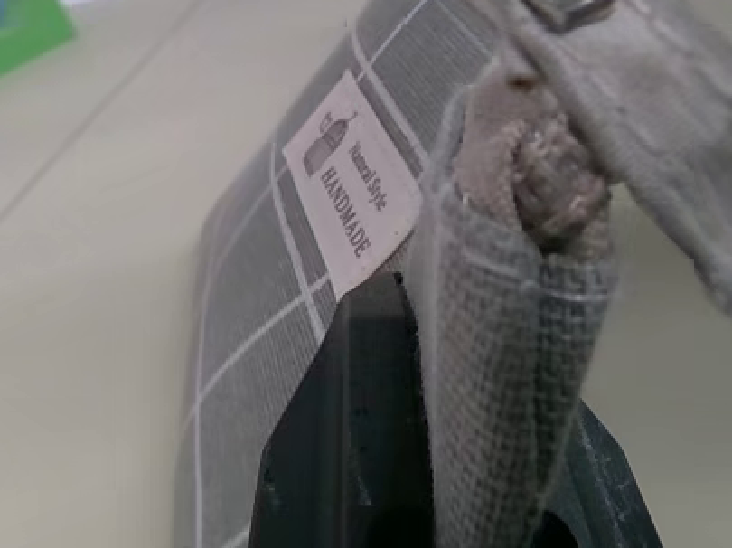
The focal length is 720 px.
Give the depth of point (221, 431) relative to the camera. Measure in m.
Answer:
Around 0.151 m.
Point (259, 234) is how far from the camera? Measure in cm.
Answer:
Around 17.7 cm.
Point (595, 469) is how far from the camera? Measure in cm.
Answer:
Around 6.7 cm.
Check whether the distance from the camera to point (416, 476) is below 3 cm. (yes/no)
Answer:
No.
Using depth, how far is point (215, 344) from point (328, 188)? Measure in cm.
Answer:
Around 4.9 cm.
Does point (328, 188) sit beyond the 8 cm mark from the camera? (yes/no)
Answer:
Yes.
